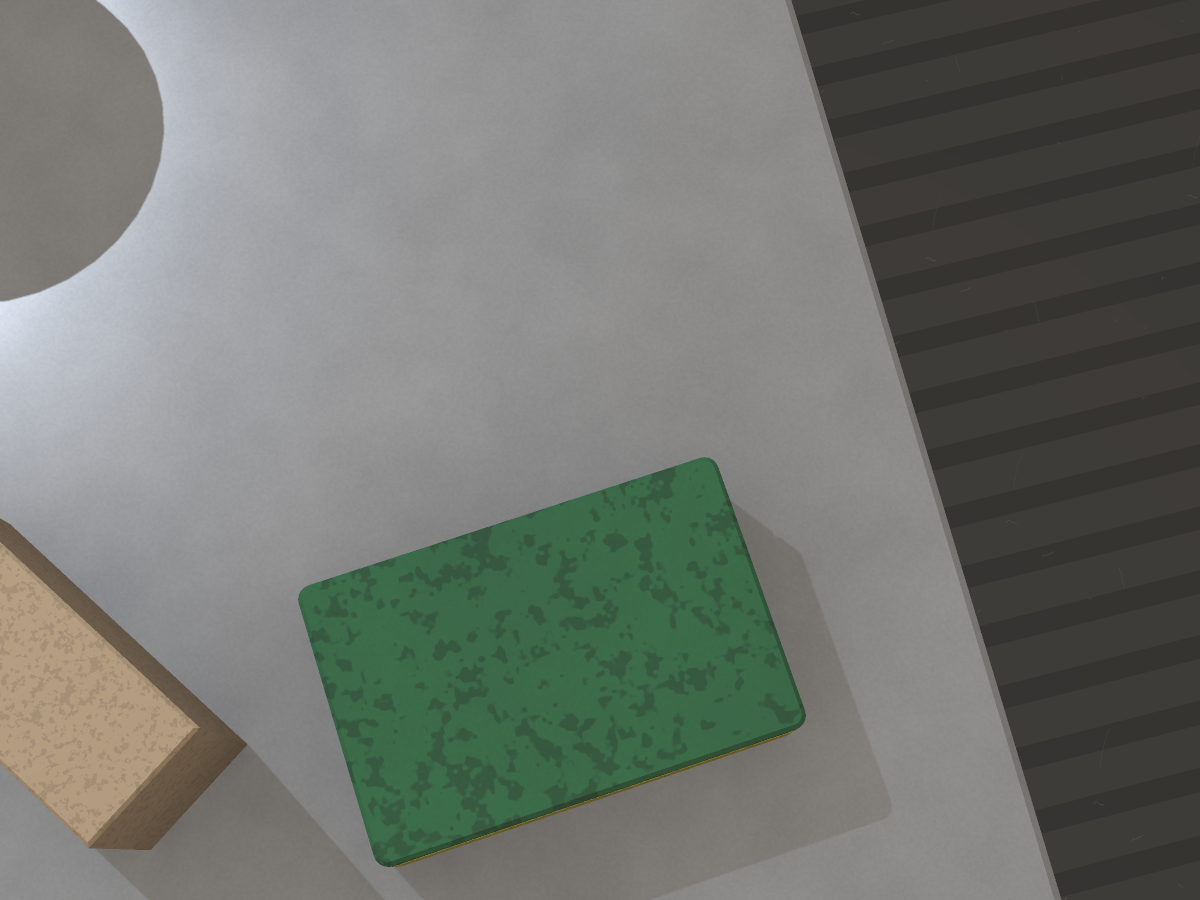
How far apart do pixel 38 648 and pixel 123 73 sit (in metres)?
0.16

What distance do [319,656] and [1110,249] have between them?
41.40 inches

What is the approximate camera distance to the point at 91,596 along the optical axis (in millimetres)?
416

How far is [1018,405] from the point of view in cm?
129.7

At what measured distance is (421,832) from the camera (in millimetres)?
380

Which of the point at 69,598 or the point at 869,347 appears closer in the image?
the point at 69,598

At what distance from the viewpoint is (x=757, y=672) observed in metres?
0.39

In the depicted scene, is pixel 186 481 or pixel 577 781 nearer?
pixel 577 781

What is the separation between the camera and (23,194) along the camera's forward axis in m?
0.44

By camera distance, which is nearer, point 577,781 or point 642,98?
point 577,781

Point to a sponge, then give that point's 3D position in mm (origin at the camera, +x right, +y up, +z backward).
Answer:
(549, 662), at (-11, -46, -388)

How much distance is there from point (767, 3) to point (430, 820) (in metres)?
0.22

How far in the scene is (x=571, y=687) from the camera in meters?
0.39

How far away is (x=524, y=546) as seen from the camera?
0.39m

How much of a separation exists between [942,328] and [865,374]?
35.57 inches

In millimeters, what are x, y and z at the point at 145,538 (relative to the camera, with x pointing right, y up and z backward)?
(-106, -21, -419)

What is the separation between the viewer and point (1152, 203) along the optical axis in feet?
4.37

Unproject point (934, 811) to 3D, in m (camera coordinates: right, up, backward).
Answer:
(0.076, -0.082, -0.406)
